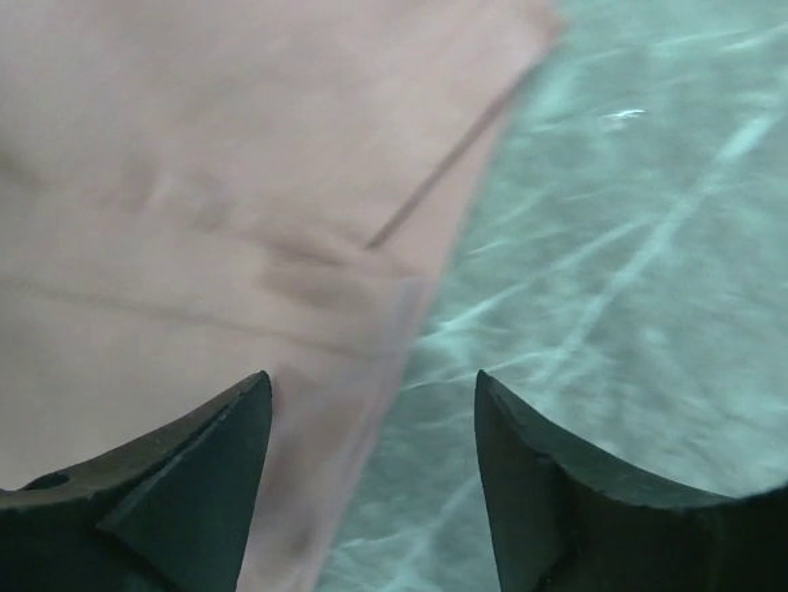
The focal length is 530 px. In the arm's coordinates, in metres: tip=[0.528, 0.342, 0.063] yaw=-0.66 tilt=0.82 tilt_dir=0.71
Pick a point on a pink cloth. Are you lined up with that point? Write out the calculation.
Pink cloth: at (209, 196)
Going straight down, the gripper lands at: (351, 363)
Gap right in the picture ~ -0.047 m
Gap up in the picture ~ 0.057 m
Picture right, in the arm's axes = (cos(yaw), sin(yaw)) = (cos(-0.66), sin(-0.66)) = (0.790, -0.613)
Picture up, in the arm's axes = (-sin(yaw), cos(yaw)) = (0.613, 0.790)
Move = gap right * picture right + gap up * picture up = -0.047 * (0.790, -0.613) + 0.057 * (0.613, 0.790) = (-0.002, 0.074) m
Goal = tip + move = (0.528, 0.342) + (-0.002, 0.074) = (0.526, 0.416) m
Distance to move = sqrt((-0.002)**2 + 0.074**2) = 0.074 m
Lined up (within 0.02 m)? 0.074 >= 0.02, so no
